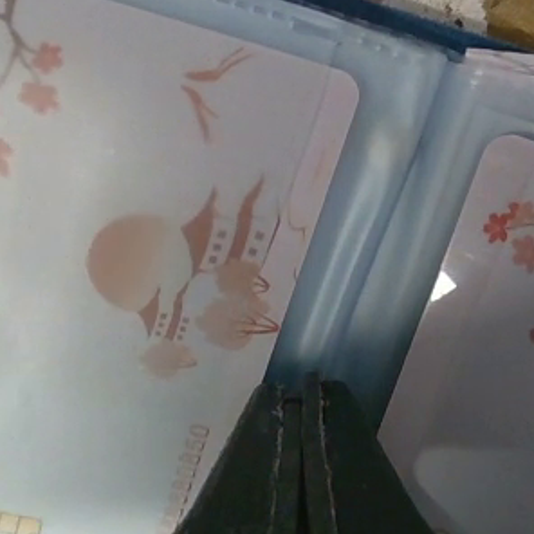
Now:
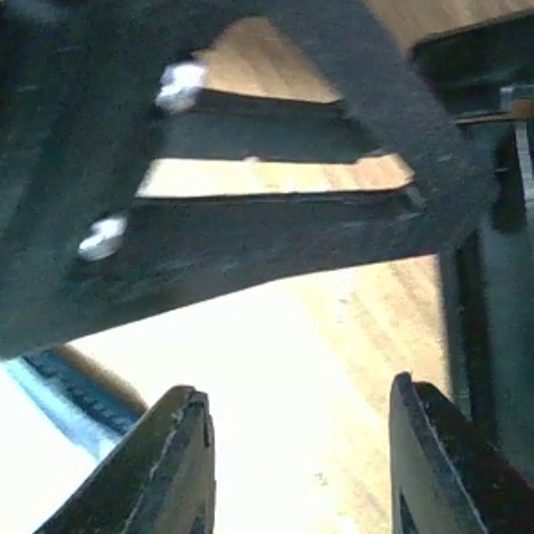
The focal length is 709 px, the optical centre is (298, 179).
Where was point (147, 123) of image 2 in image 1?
moved
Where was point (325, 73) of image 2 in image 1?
moved
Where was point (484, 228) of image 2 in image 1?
moved
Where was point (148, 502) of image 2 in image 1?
on the gripper
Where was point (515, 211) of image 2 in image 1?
moved
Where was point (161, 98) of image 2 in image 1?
out of view
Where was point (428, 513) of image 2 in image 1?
on the gripper
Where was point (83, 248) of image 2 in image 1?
out of view
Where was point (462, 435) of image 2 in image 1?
on the gripper
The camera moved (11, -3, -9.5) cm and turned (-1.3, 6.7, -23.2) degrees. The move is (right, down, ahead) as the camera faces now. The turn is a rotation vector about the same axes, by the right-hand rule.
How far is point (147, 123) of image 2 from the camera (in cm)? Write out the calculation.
Match in image 1: it moved, so can't triangulate
Estimated depth: about 7.3 cm
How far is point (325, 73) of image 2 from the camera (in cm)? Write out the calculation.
Match in image 1: it moved, so can't triangulate
Estimated depth: about 8.3 cm
